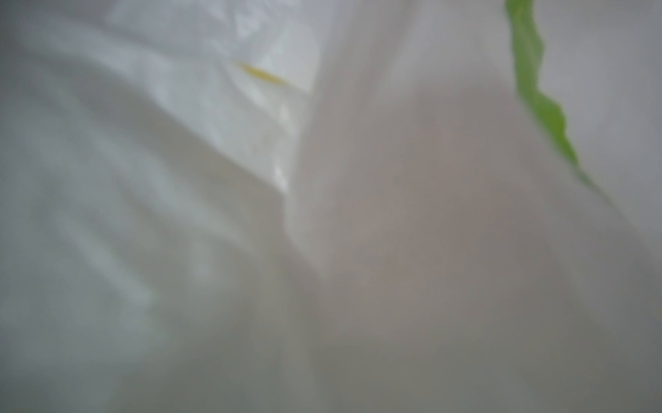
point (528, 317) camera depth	0.143 m.
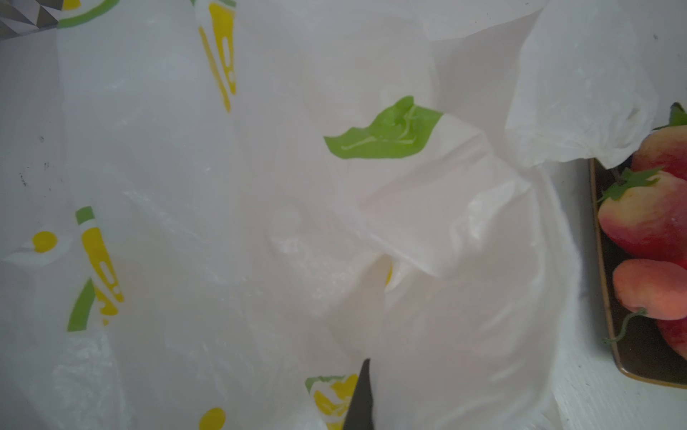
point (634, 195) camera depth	0.181 m.
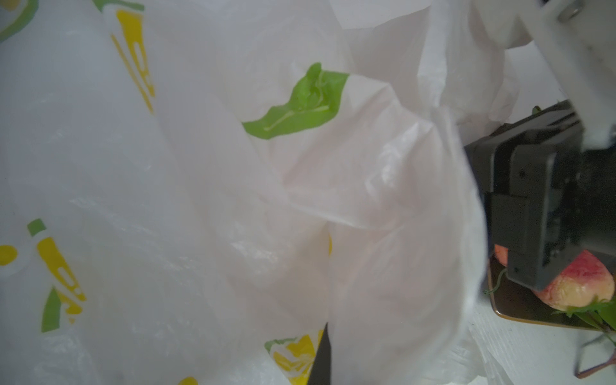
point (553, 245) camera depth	0.098 m.
